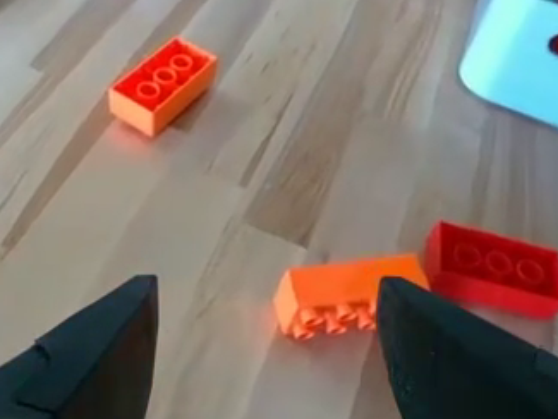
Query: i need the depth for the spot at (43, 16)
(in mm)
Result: 365 mm
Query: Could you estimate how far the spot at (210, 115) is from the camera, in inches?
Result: 13.4 in
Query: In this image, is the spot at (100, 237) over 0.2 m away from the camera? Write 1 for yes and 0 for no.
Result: 1
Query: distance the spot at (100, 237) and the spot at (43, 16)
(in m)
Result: 0.185 m
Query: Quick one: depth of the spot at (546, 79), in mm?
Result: 367 mm
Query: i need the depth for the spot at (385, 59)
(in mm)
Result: 405 mm
